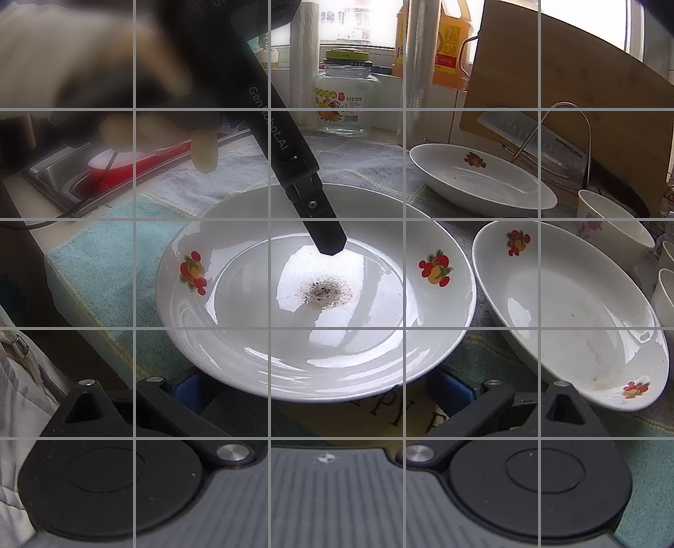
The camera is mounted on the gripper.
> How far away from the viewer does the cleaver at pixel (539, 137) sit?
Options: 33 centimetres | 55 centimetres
33 centimetres
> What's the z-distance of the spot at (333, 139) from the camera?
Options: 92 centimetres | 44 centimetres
44 centimetres
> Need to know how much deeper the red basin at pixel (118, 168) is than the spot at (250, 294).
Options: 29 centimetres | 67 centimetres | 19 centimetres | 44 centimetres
19 centimetres
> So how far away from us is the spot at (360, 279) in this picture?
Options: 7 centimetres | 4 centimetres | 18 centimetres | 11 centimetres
18 centimetres
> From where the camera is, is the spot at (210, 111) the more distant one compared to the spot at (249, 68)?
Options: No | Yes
Yes
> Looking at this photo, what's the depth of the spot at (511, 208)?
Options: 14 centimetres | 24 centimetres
24 centimetres
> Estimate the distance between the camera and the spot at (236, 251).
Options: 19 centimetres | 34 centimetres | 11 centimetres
19 centimetres
